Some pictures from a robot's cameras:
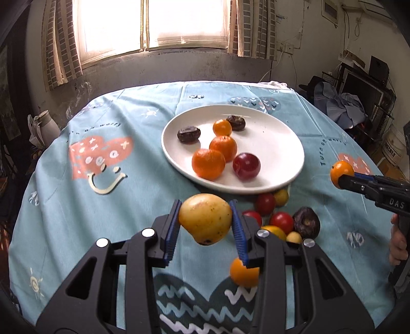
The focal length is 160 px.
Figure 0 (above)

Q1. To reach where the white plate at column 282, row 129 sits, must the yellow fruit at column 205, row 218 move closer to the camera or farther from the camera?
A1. Farther.

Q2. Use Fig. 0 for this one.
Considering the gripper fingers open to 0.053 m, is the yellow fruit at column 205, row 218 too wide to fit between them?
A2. No.

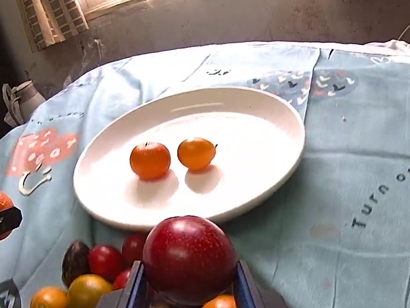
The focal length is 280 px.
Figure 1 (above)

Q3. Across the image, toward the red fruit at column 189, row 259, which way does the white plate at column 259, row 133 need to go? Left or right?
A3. Left.

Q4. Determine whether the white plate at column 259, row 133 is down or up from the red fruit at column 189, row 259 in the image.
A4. Up.

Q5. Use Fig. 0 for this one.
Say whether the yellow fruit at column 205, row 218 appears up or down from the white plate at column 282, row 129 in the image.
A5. Down.

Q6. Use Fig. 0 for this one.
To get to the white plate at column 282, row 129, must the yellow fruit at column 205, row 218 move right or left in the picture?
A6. Right.

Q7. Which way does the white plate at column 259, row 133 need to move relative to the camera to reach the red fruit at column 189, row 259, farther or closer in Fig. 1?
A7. Closer.

